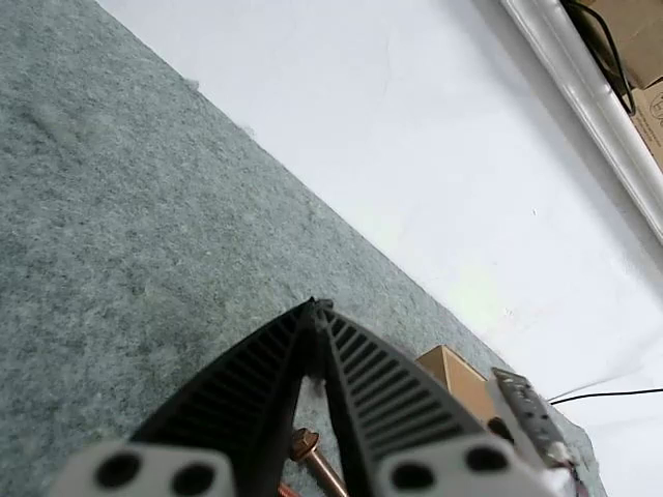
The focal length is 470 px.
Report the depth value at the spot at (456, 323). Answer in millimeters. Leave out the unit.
571
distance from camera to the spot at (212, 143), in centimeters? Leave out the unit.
38.7
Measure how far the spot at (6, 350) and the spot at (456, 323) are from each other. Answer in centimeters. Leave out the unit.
48.1
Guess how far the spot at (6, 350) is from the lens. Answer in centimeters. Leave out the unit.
18.3
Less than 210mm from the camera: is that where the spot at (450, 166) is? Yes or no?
No.
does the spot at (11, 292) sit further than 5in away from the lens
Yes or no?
Yes.
